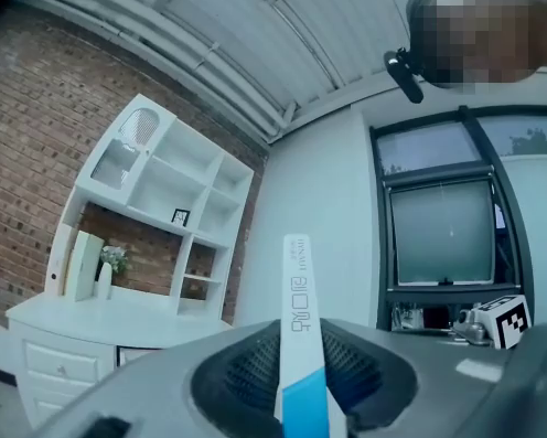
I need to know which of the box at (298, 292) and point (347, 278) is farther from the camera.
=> point (347, 278)
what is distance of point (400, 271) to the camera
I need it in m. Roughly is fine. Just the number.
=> 0.95
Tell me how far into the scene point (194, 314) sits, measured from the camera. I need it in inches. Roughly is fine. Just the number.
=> 36
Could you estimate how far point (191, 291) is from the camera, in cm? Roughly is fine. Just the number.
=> 115
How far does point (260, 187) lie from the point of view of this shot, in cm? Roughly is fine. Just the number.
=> 184
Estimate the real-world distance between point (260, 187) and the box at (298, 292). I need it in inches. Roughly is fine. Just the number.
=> 70
